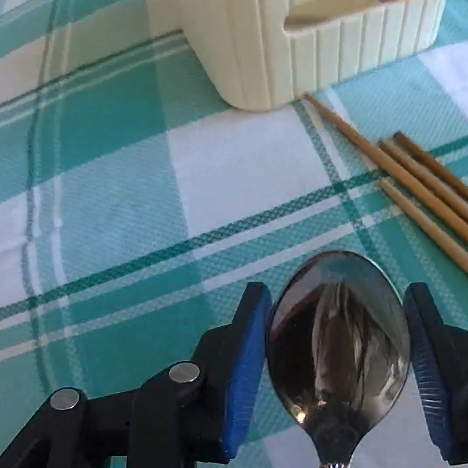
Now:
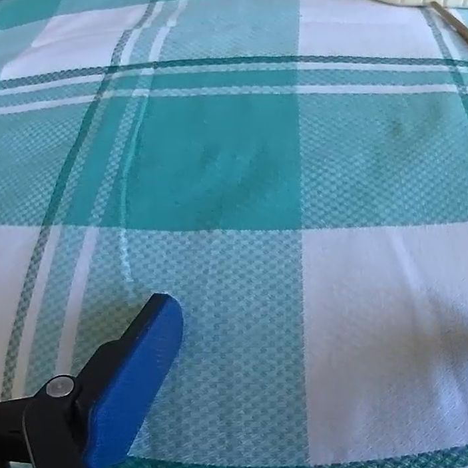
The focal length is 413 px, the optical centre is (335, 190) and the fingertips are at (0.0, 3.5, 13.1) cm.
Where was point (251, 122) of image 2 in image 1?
[178, 342]
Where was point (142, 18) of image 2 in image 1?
[28, 221]
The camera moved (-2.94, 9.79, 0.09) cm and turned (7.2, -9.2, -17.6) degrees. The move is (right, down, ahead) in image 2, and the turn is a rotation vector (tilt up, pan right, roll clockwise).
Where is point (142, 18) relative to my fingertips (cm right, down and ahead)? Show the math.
Same point in image 1: (28, 221)
Lens distortion: too large to triangulate
Estimated depth ≈ 21.7 cm
Right of the camera ≈ -11.8 cm
Down from the camera ≈ -10.5 cm
From the fingertips = (right, down, depth) - fingertips = (-11.8, -10.5, 21.7) - (0.0, 3.5, 13.1) = (-11.8, -14.0, 8.6) cm
Between the fingers? no
